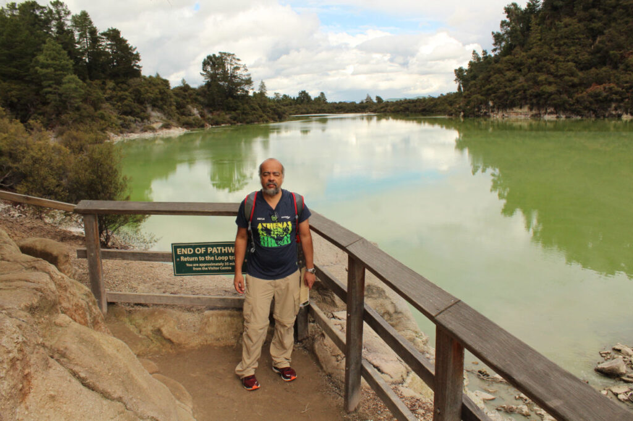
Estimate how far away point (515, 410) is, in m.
4.352
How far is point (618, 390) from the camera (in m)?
4.676
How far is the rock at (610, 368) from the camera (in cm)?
505.1
